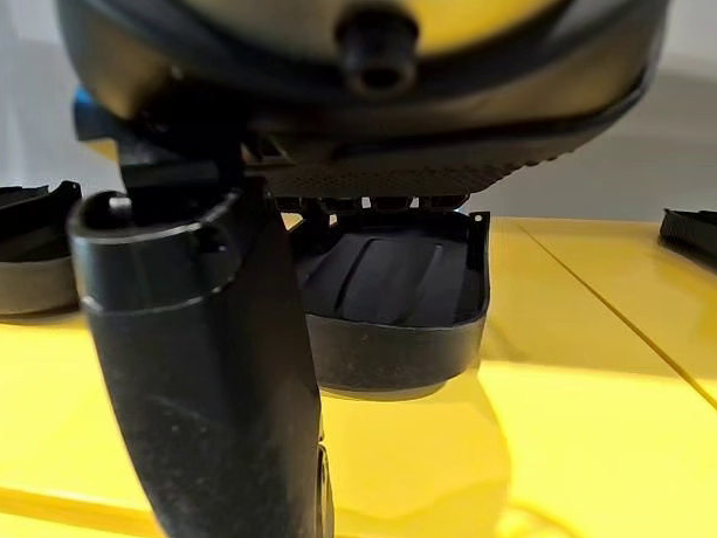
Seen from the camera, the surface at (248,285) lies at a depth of 55 mm.
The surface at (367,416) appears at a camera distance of 146 mm.
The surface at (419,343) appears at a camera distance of 139 mm.
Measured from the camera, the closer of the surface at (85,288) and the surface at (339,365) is the surface at (85,288).
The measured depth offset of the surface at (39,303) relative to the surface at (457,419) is 75 mm.
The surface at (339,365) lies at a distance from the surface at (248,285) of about 97 mm.
